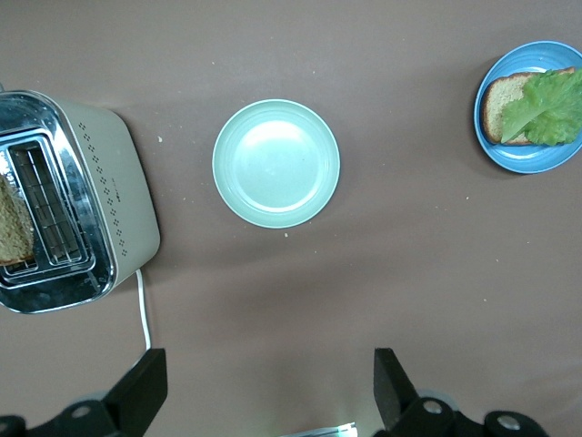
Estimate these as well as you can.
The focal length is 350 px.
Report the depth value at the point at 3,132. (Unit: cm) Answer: about 37.2 cm
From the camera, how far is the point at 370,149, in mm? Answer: about 575 mm
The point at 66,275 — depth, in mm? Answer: about 409 mm
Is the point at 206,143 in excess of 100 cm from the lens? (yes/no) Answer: no
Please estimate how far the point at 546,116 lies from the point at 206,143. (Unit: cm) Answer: about 52.8 cm
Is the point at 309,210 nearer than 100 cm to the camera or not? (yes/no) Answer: yes
